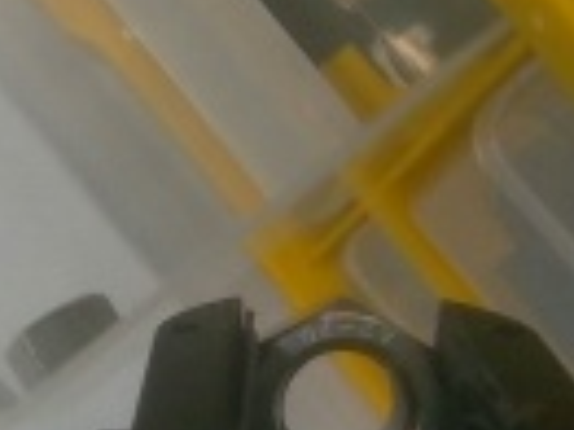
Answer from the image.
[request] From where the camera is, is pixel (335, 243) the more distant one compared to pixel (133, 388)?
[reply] no
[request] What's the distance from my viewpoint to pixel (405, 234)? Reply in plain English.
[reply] Depth: 214 millimeters.
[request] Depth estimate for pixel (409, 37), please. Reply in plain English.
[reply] Depth: 228 millimeters.
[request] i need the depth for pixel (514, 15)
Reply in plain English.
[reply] Pixel (514, 15) sits about 130 millimeters away.
